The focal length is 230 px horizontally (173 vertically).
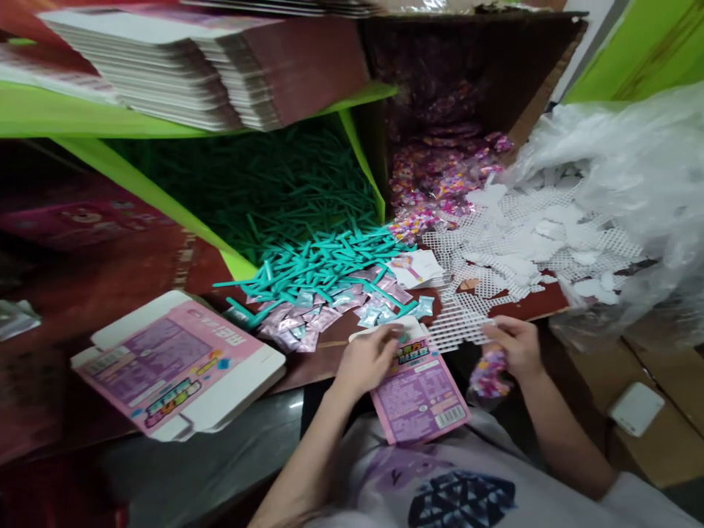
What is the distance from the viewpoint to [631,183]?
264mm

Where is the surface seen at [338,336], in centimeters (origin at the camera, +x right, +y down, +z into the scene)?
(-1.9, 18.2, 47.1)

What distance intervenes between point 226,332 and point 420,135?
770 millimetres

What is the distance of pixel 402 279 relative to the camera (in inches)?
17.66

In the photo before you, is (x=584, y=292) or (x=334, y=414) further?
(x=584, y=292)

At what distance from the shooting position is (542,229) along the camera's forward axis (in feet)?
1.37

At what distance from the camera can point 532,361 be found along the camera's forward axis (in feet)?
0.76

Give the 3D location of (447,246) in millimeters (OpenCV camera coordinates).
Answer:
(221, -55, 505)

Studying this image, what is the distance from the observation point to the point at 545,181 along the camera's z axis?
47.0cm

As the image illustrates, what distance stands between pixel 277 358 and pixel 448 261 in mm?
394

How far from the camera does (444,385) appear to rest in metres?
0.35

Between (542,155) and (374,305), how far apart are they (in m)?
0.52

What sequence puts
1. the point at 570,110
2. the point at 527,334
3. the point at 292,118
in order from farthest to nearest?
the point at 570,110
the point at 292,118
the point at 527,334

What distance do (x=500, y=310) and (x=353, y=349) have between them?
303 millimetres

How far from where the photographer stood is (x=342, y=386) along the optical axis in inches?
12.40

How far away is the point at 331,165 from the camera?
65.8 cm

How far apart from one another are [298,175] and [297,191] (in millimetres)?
54

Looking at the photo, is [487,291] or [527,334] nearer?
[527,334]

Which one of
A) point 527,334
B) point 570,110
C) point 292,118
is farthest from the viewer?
point 570,110

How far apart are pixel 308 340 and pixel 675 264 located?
66.1cm

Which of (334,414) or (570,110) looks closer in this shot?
(334,414)

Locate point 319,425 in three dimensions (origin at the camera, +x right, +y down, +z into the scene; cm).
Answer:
(-3.4, 25.5, 30.5)

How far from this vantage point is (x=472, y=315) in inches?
10.76
